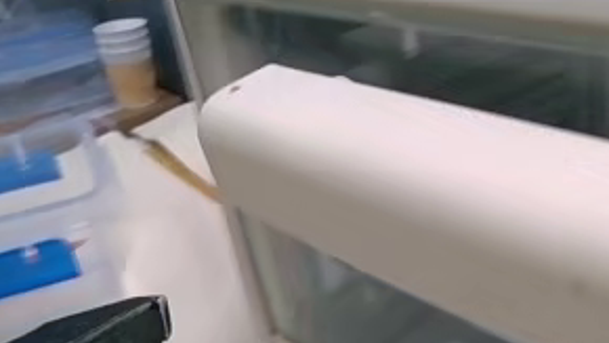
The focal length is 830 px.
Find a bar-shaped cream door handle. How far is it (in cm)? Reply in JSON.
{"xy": [513, 232], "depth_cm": 11.6}
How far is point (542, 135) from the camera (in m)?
0.13
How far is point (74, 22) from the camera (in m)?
0.90
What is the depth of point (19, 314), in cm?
41.6
